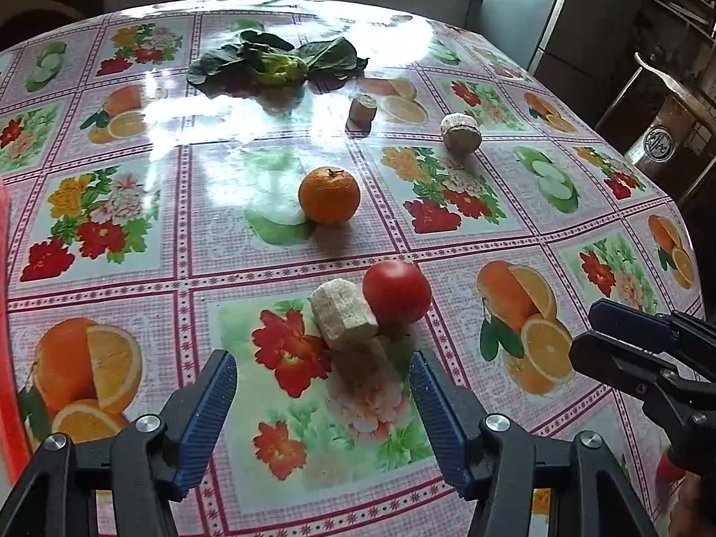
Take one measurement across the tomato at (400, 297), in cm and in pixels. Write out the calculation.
Real size ≈ 3.2 cm
Endpoints: (381, 261), (414, 322)
Size in pixels = √((414 - 381)² + (322 - 261)²) = 69 px
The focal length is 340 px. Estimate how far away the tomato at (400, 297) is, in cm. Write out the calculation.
Depth = focal length · real size / size in pixels = 340 · 3.2 / 69 = 15.8 cm
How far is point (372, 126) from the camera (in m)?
0.274
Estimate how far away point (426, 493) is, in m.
0.119
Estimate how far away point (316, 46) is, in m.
0.315
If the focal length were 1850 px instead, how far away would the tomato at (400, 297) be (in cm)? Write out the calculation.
Depth = focal length · real size / size in pixels = 1850 · 3.2 / 69 = 85.8 cm
